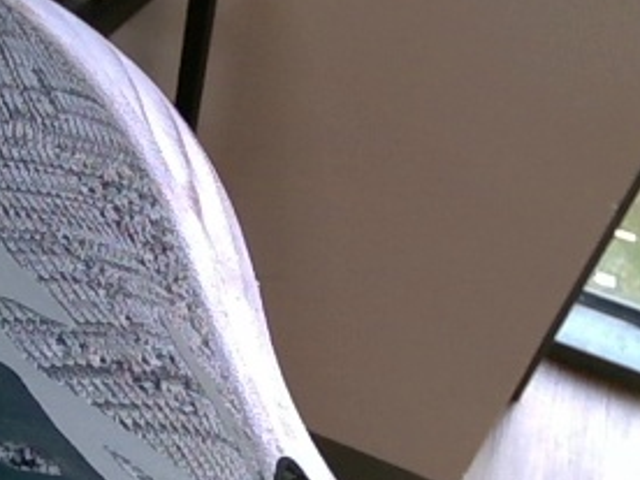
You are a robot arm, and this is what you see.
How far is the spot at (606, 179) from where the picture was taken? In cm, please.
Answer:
46.9 cm.
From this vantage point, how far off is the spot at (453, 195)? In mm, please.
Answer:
492 mm.
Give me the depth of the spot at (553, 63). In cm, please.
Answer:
44.1 cm.
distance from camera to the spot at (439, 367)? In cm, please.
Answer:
56.2 cm.
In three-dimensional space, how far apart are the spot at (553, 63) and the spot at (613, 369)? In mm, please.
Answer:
880 mm.
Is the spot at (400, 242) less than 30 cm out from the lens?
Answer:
No.
